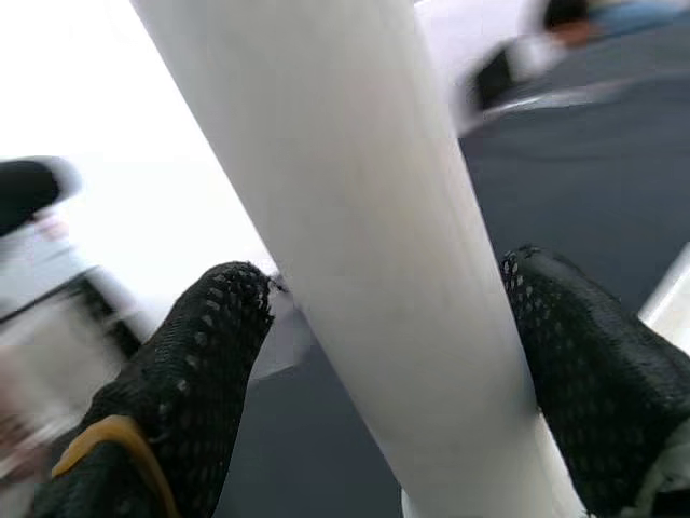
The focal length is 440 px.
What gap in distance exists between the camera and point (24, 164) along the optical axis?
7.56 inches

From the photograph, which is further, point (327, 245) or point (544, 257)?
point (544, 257)

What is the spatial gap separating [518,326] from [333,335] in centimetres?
3.6

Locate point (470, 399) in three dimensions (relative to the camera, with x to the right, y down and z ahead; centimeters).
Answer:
(2.1, 2.5, 7.3)

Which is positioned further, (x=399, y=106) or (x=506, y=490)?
(x=506, y=490)

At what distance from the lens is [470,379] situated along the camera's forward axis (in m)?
0.072

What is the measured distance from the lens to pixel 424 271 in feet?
0.207

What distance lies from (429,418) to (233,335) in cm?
3.7

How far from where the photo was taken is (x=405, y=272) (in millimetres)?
63

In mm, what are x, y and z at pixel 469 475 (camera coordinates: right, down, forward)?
(23, 42, 81)

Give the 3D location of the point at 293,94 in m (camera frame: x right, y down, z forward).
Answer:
(-0.007, -0.019, 0.053)

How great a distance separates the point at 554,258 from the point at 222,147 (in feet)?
0.208

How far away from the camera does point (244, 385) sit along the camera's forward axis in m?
0.079

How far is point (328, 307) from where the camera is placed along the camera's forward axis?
0.069m

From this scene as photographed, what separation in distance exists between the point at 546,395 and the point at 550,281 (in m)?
0.019

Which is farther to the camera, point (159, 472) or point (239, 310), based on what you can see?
point (239, 310)

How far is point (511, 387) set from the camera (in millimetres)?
76

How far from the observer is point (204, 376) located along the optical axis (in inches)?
2.53

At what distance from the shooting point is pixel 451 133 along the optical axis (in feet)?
0.210

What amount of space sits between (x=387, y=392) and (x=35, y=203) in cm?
19.3
